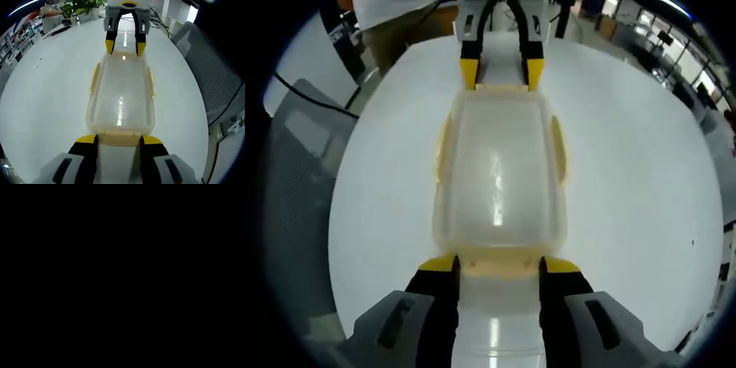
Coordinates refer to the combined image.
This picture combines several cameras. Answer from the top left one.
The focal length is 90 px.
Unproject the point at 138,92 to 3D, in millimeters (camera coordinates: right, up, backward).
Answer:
(28, 0, -153)

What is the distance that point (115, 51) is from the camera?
22.4cm

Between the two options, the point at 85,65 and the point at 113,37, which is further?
the point at 85,65

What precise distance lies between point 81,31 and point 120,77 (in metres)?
0.406

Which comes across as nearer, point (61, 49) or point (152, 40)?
point (61, 49)

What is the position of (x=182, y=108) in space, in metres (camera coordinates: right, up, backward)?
(0.128, -0.033, -0.149)

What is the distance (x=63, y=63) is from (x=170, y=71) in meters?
0.303

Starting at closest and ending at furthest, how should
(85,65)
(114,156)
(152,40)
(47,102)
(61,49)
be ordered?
(114,156), (47,102), (85,65), (61,49), (152,40)

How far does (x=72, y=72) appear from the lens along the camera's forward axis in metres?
0.182

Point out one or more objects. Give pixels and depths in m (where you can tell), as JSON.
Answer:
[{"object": "white round table", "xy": [43, 100]}, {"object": "mesh office chair", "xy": [212, 82]}, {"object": "end latch", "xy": [118, 137], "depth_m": 0.104}, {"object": "clear plastic food container", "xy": [120, 97]}]

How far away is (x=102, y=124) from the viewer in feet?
0.411

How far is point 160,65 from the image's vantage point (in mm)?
208

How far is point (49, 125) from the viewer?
0.378ft

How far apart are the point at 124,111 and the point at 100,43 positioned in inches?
9.65

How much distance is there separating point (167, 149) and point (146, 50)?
26.1 centimetres

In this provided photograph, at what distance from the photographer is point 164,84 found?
0.176 meters

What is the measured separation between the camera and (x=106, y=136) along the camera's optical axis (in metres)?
0.104

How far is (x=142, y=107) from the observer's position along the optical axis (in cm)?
14.3
